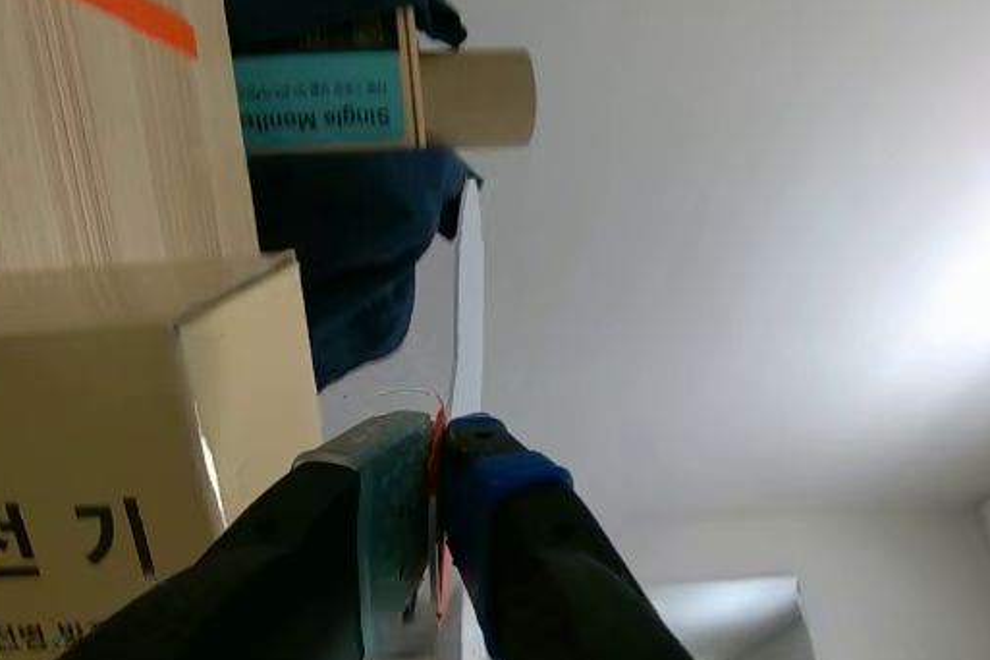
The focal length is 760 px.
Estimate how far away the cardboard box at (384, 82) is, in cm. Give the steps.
Physical span ~ 9.5 cm
Edges: (382, 17), (387, 148)
Span in the image = sqrt((387 - 382)**2 + (148 - 17)**2) = 131 px
Distance = focal length * physical span / span in the image = 760 * 9.5 / 131 = 55.1 cm
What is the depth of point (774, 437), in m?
1.956
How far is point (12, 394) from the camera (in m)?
0.162
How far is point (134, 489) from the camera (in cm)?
17.0
